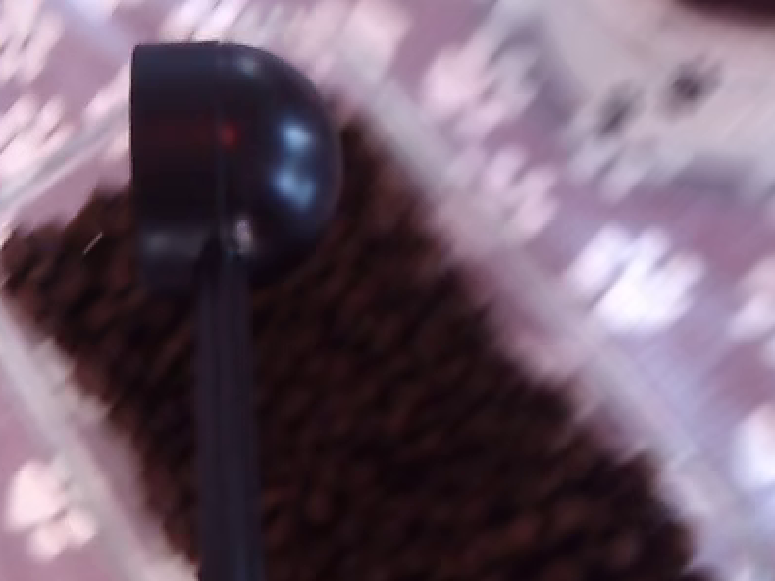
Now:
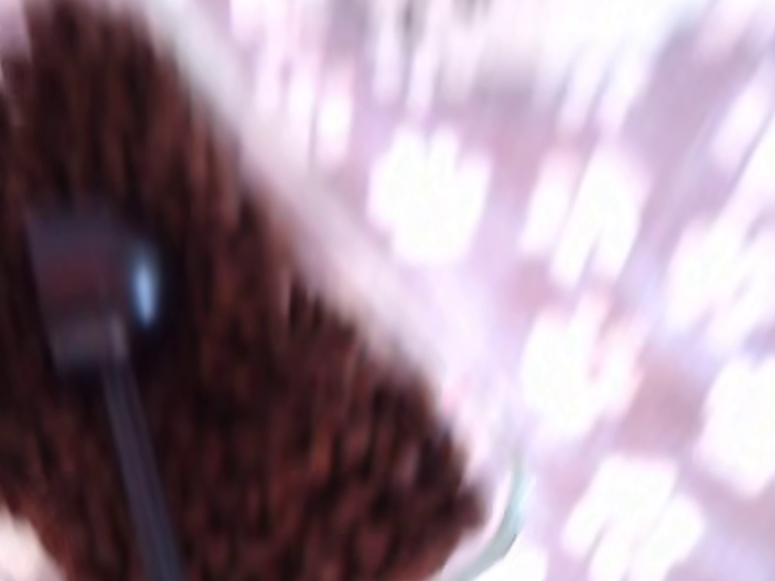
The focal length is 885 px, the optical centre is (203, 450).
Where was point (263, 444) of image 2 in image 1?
[458, 510]
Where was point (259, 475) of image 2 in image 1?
[451, 542]
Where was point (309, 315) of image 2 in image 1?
[517, 377]
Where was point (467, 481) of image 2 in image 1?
[697, 574]
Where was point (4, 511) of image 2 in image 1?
[182, 553]
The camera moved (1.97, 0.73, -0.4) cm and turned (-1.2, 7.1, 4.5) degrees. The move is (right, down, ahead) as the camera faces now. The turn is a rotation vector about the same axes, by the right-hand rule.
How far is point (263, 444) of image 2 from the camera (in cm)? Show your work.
Match in image 1: (458, 510)
Lens distortion: small
Without the rotation = (458, 510) rotated by (1.2, -7.1, -4.5) degrees = (346, 475)
Disparity in x = 346 - 263 = 83 px
Pixels from centre = 346 - 203 = 143 px
Depth = (focal length * move right - pixels from centre * move ahead) / disparity = (885 * 1.97 - 143 * (-0.4)) / 83 = (1743.45 - (-57.2)) / 83 = 1800.65 / 83 = 21.7 cm
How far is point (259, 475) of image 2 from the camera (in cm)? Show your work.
Match in image 1: (451, 542)
Lens distortion: small
Without the rotation = (451, 542) rotated by (1.2, -7.1, -4.5) degrees = (341, 506)
Disparity in x = 341 - 259 = 82 px
Pixels from centre = 341 - 203 = 138 px
Depth = (focal length * move right - pixels from centre * move ahead) / disparity = (885 * 1.97 - 138 * (-0.4)) / 82 = (1743.45 - (-55.2)) / 82 = 1798.65 / 82 = 21.9 cm
